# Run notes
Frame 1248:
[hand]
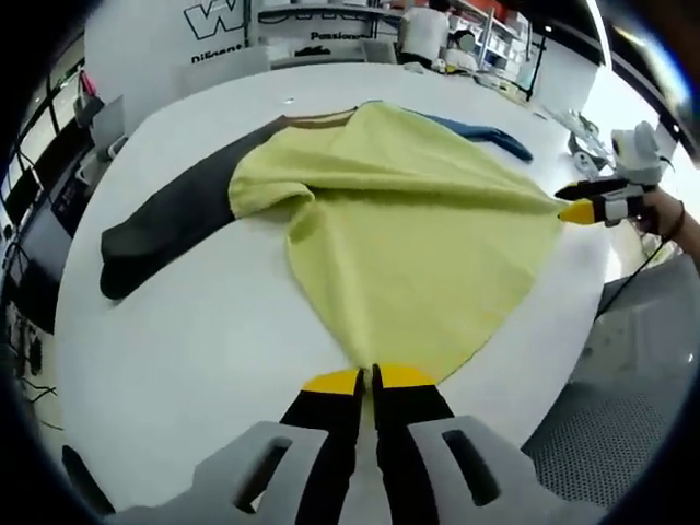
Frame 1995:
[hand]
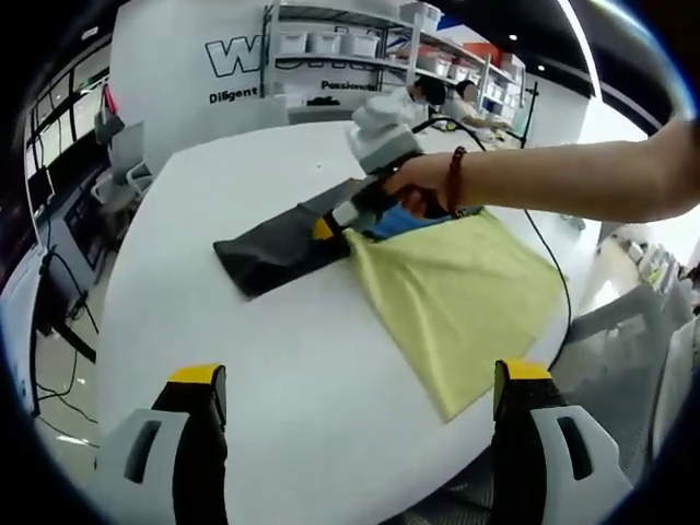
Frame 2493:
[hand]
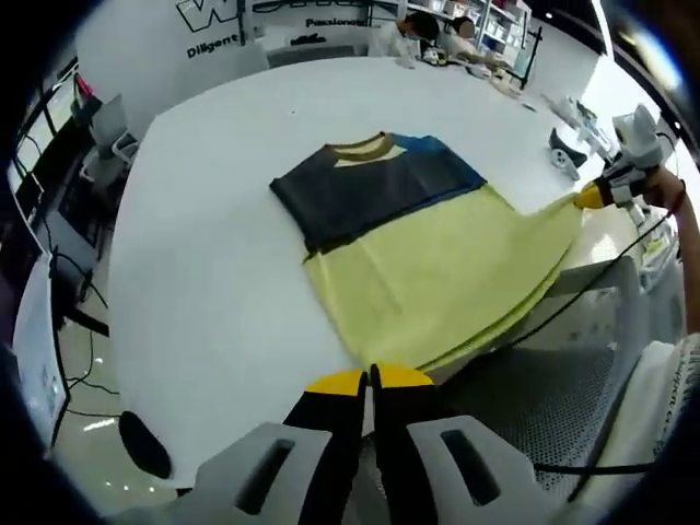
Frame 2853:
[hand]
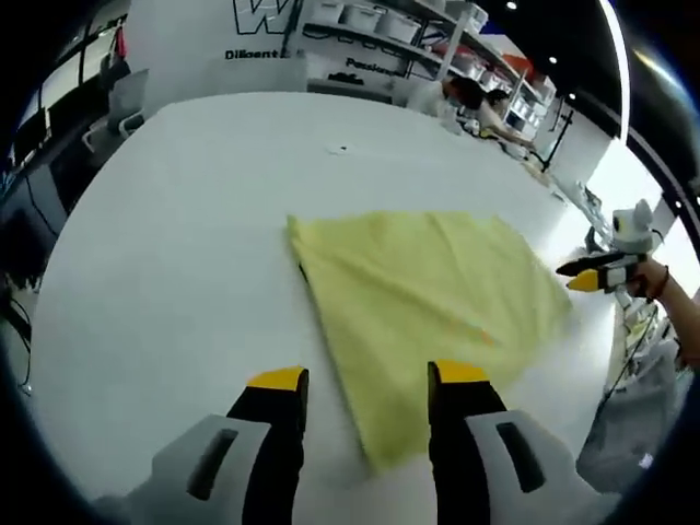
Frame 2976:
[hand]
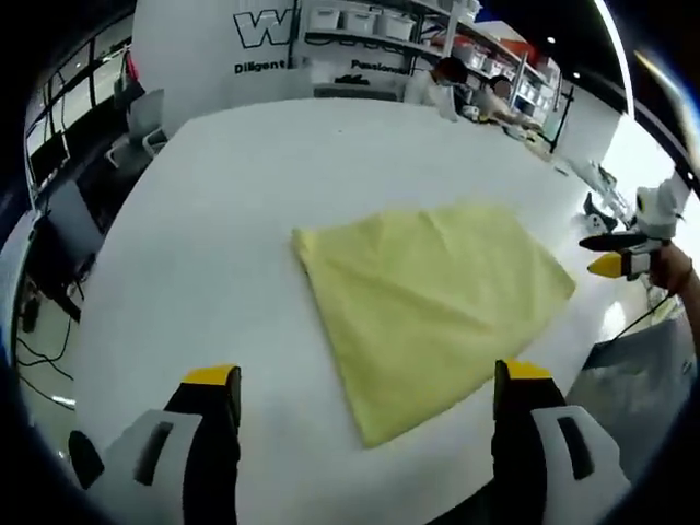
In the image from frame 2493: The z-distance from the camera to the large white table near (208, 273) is 25.4 centimeters.
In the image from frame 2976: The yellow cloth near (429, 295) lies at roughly 22.0 centimeters from the camera.
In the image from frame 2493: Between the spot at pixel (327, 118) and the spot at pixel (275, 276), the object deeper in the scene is the spot at pixel (327, 118).
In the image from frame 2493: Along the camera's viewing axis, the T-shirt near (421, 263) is 27.7 centimeters out.
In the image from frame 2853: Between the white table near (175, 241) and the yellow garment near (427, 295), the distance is 23.6 centimeters.
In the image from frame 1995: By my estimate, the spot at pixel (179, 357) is 17.8 centimeters from the camera.
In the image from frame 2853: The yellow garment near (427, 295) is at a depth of 19.5 centimeters.
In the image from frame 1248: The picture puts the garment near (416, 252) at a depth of 16.7 centimeters.
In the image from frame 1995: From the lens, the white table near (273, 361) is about 19.7 centimeters away.
